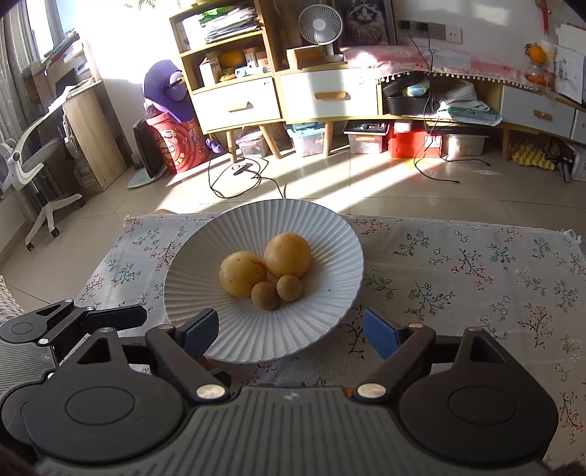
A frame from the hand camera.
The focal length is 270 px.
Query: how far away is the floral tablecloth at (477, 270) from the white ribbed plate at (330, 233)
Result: It's about 7.0 inches.
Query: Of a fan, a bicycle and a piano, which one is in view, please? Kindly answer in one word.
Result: Fan
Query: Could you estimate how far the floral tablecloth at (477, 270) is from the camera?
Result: Around 10.1 inches.
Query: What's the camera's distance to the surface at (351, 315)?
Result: I'd say 9.8 inches.
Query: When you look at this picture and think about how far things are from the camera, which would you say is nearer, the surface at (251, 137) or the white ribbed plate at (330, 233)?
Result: The white ribbed plate at (330, 233) is the nearer one.
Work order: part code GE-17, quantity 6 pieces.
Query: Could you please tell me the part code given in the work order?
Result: GE-17
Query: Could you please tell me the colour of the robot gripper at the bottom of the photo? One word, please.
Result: Black
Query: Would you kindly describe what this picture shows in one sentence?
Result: A black robot gripper is in front of a table with a floral cloth, where a large ribbed bowl holds two larger and two smaller round brown objects, with shelves, drawers and storage boxes in the room behind.
